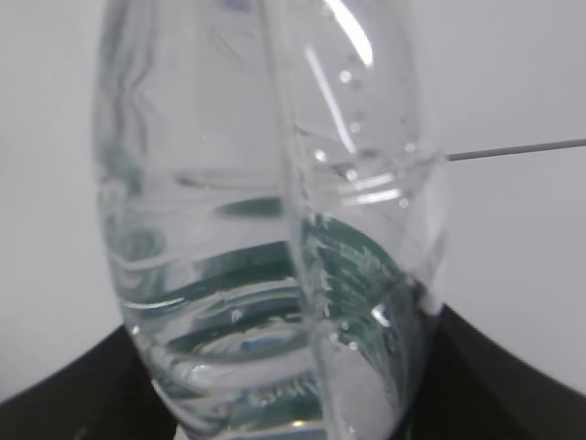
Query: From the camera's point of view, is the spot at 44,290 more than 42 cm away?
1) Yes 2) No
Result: 2)
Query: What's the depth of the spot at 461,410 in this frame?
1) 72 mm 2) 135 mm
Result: 1)
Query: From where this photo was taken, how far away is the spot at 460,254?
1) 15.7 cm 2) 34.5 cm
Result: 2)
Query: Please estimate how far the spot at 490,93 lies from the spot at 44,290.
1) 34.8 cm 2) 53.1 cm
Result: 1)
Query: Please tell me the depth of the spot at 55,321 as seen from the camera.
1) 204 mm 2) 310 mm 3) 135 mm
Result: 2)
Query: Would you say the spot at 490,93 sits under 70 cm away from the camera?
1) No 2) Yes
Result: 2)
